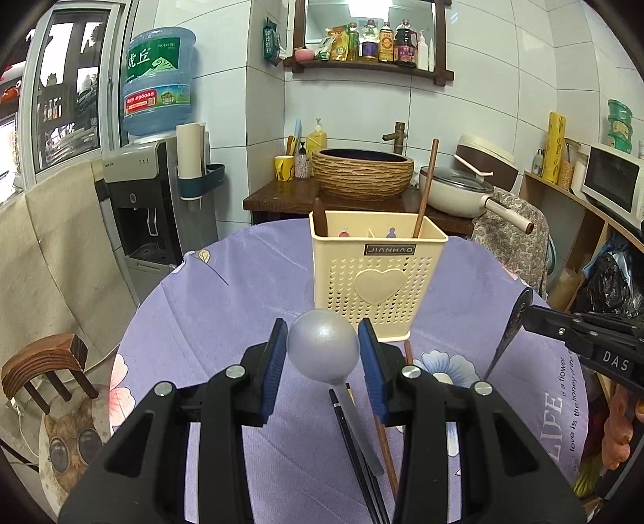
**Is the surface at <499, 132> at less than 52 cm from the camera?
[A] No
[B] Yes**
[A]

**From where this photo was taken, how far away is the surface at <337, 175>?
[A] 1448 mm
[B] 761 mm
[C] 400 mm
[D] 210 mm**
[B]

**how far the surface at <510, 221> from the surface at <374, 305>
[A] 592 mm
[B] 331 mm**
[A]

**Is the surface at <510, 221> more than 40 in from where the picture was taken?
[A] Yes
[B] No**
[B]

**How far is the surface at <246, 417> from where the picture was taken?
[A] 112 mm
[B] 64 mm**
[B]

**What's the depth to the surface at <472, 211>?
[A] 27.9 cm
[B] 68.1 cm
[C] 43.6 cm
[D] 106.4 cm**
[B]

